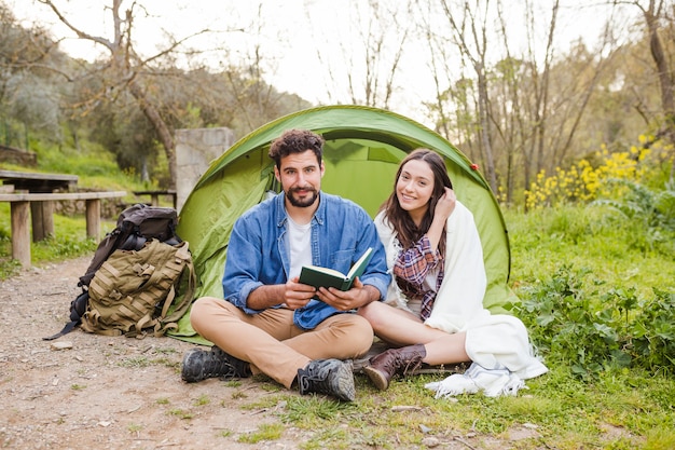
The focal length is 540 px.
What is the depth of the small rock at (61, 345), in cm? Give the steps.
Edges: (50, 346), (72, 344)
Real size ≈ 13.2 cm
Size in the image = √((72 − 50)² + (346 − 344)²) = 22 px
Distance from the camera = focal length × real size / size in the image = 540 × 13.2 / 22 = 324.0 cm
